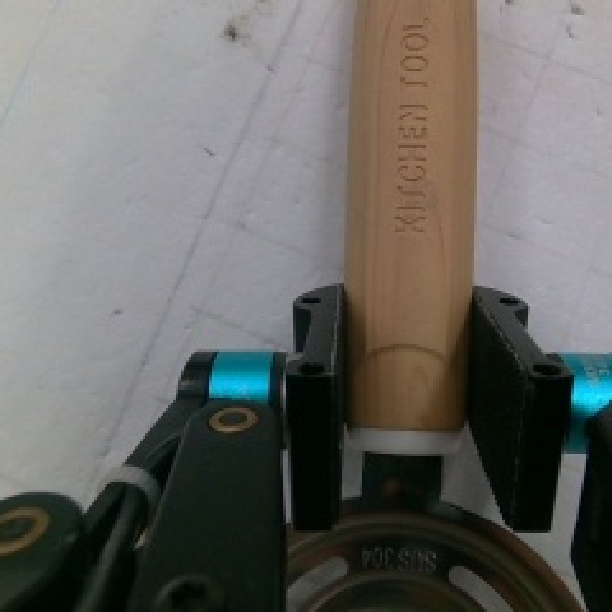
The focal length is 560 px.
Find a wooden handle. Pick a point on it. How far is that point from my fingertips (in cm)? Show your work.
Where the fingertips would meet: at (399, 343), depth ≈ 11.4 cm
Wooden handle: at (414, 62), depth ≈ 8.5 cm
Ahead = object depth - fingertip depth = 8.5 - 11.4 = -2.9 cm
Right of the fingertips ≈ 0.0 cm
Down from the fingertips ≈ -4.5 cm
Straight-line distance = √(ahead² + right² + down²) = √((-2.9)² + 0.0² + (-4.5)²) = 5.4 cm
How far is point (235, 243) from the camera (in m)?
0.115
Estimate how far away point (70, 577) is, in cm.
5.1
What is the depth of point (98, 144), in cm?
11.8
